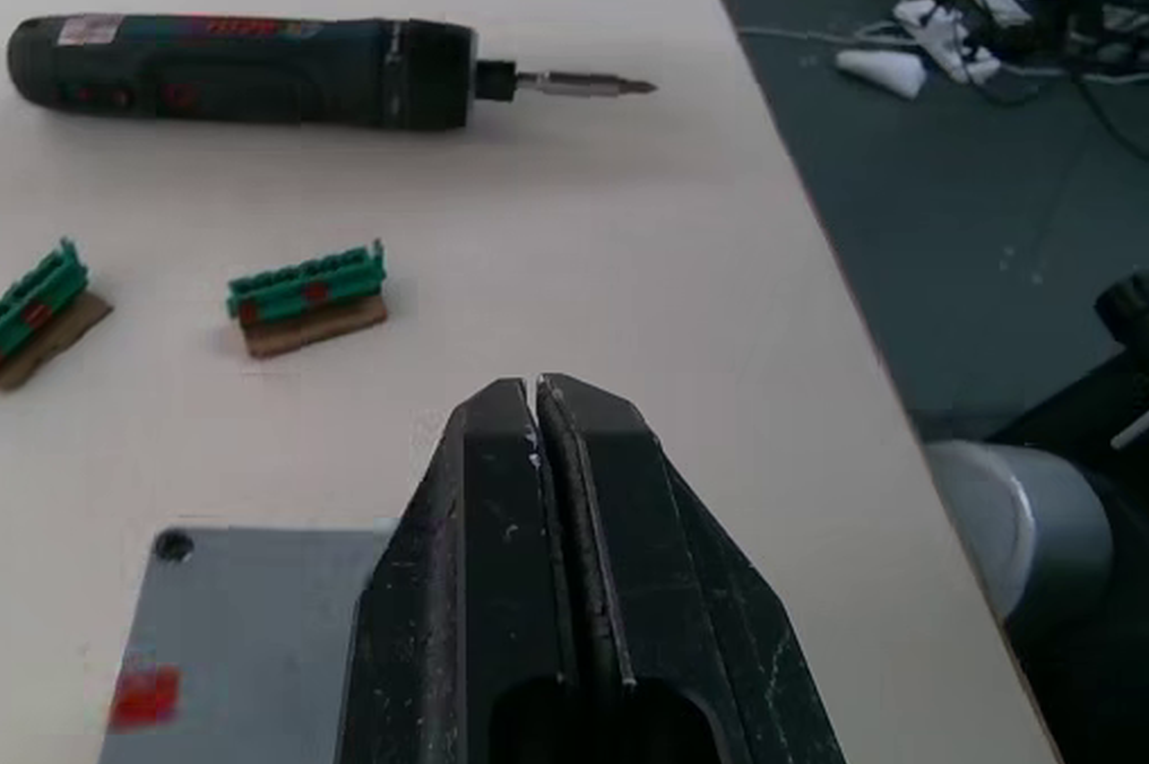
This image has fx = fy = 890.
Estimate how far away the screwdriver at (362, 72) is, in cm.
31.8
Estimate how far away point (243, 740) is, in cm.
13.9
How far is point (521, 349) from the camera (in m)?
0.26
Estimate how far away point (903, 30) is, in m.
1.46
